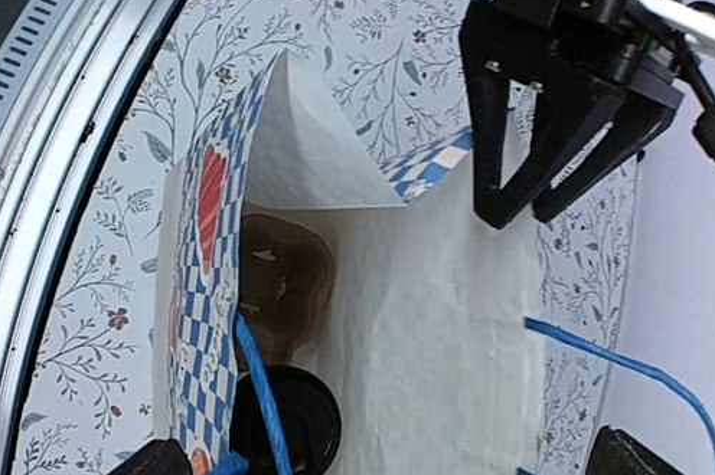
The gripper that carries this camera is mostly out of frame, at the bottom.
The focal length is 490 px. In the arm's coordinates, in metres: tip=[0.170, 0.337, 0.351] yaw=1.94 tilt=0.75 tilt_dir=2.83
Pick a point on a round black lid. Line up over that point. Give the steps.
Round black lid: pixel (309, 409)
Going straight down, the gripper lands at: (181, 325)
Offset right in the image ≈ 0.062 m
Offset up in the image ≈ -0.043 m
Image right, in the arm's axes = (cos(yaw), sin(yaw)) = (cos(1.94), sin(1.94)) = (-0.361, 0.933)
Image up, in the arm's axes = (-sin(yaw), cos(yaw)) = (-0.933, -0.361)
Move = offset right * image right + offset up * image up = 0.062 * (-0.361, 0.933) + (-0.043) * (-0.933, -0.361) = (0.018, 0.073) m
Target = tip + move = (0.170, 0.337) + (0.018, 0.073) = (0.188, 0.410) m
Distance to move = sqrt(0.018^2 + 0.073^2) = 0.075 m
Lined up to begin with (within 0.02 m)? 0.075 >= 0.02, so no
